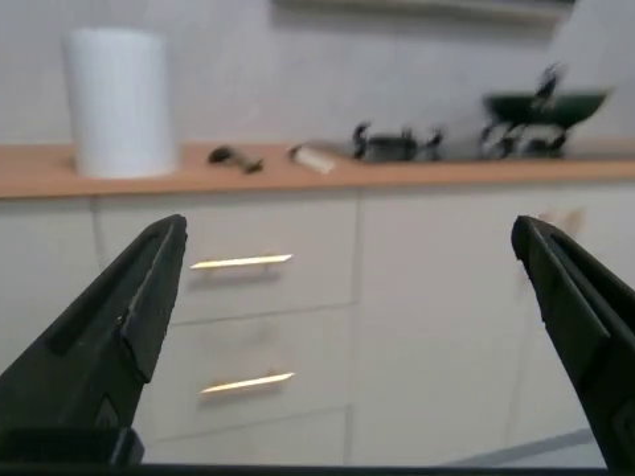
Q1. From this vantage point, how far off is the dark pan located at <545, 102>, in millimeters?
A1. 851 millimeters.

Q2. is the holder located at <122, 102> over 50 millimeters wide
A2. Yes.

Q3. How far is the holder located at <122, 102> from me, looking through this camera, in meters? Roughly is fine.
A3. 0.58 meters.

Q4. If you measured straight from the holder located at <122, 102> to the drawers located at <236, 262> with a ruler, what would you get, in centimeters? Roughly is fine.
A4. 27 centimeters.

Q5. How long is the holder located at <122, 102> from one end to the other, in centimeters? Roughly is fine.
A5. 19 centimeters.

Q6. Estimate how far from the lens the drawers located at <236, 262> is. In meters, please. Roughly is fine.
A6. 0.67 meters.

